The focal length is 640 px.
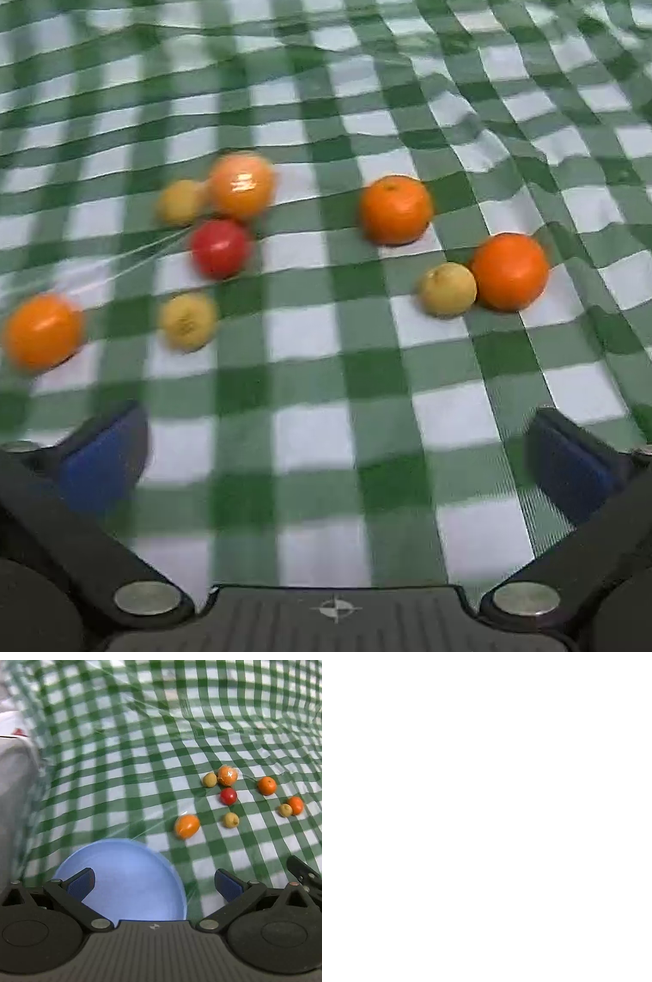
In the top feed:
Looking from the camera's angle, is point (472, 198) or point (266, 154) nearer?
point (472, 198)

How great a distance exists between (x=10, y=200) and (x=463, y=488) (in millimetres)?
337

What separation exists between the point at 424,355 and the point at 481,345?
2.7 cm

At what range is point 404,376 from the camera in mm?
280

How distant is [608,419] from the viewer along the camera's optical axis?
0.252 m

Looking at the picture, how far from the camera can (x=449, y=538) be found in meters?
0.225

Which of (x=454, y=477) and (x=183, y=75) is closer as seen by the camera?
(x=454, y=477)

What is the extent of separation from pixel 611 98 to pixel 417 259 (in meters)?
0.217

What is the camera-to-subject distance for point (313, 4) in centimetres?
48.7

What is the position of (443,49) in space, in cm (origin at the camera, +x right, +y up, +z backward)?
(9.1, 21.2, -45.6)

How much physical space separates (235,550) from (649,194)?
298 millimetres

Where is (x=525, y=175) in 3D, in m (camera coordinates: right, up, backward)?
(0.117, 0.087, -0.358)

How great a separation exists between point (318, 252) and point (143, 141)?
17.1 cm

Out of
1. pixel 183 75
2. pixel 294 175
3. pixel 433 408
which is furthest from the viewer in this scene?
pixel 183 75

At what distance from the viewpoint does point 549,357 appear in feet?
0.914

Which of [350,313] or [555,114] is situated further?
[555,114]

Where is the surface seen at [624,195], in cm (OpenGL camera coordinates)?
(17.6, 7.4, -34.3)

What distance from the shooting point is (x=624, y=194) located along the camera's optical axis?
34.3cm

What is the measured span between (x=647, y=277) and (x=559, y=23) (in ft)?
0.920

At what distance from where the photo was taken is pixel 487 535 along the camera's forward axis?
0.225 metres

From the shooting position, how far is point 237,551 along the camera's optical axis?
22.8cm

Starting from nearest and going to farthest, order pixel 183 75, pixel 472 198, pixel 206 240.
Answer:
pixel 206 240, pixel 472 198, pixel 183 75

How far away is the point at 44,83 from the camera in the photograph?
1.566 ft
